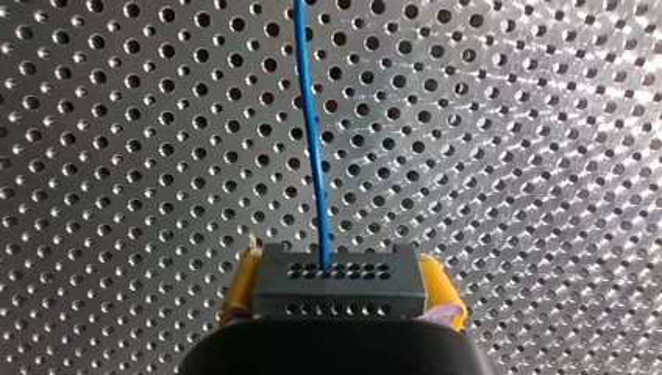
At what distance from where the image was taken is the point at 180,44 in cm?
27.9

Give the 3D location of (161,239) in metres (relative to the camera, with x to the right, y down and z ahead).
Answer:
(-0.117, 0.027, 0.322)

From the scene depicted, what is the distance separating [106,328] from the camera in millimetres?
347

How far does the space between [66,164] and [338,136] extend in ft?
0.570

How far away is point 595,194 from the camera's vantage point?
328 millimetres

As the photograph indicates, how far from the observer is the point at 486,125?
12.20 inches

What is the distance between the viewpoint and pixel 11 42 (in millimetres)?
273

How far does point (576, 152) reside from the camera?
1.040ft

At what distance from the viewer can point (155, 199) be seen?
1.021 feet

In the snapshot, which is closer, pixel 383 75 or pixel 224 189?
pixel 383 75

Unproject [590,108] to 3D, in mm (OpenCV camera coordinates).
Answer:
(168, -60, 307)

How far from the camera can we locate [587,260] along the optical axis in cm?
34.6

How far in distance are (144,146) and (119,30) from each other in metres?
0.069

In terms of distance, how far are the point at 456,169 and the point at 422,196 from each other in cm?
2.9

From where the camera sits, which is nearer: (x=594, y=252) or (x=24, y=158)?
(x=24, y=158)

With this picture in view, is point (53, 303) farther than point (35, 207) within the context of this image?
Yes

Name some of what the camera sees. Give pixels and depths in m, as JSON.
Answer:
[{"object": "table", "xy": [547, 124], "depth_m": 0.309}]

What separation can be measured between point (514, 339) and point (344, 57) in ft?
0.830
